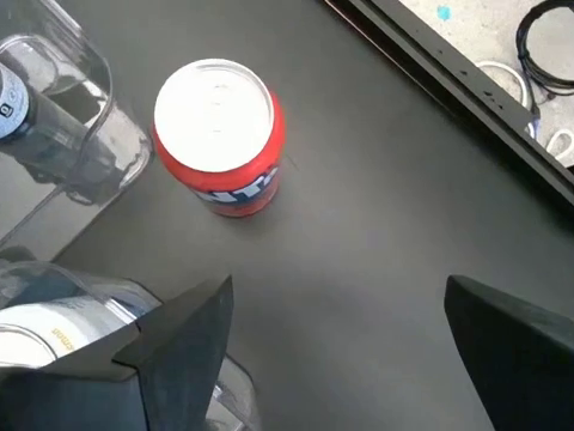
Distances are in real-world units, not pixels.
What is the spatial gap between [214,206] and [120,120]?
118 millimetres

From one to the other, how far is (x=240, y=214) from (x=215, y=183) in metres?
0.09

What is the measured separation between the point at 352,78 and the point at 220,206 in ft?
0.53

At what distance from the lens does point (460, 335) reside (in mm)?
95

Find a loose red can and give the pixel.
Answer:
[219,135]

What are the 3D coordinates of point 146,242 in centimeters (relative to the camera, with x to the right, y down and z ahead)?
(-10.5, 2.0, 29.3)

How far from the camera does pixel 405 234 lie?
30.4 cm

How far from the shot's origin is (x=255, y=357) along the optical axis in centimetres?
28.6

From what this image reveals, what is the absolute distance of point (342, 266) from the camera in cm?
29.8

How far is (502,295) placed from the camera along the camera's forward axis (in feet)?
0.29

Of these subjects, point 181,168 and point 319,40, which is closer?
point 181,168

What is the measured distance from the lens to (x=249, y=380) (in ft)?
0.93

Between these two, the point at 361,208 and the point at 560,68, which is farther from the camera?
the point at 560,68

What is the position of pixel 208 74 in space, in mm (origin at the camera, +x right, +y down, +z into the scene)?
(-37, -67, 186)

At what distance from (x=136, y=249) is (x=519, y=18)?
1494mm

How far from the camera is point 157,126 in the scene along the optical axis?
18.1cm

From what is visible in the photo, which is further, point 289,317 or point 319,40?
point 319,40

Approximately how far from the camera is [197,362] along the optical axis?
0.08m
